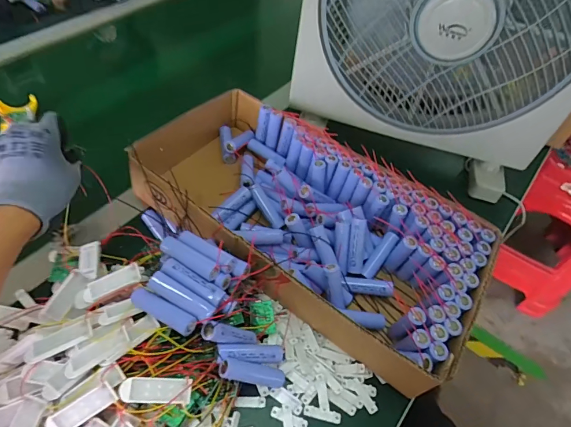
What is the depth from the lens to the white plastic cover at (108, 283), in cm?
40.1
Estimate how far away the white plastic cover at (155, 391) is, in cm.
34.2
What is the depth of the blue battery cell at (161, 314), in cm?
36.7
